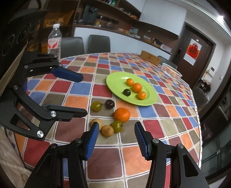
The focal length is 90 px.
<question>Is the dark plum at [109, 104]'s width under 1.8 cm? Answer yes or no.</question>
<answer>no</answer>
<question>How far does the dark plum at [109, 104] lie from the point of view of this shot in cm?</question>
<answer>about 23.9 cm</answer>
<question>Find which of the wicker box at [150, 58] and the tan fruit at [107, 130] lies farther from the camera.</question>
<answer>the wicker box</answer>
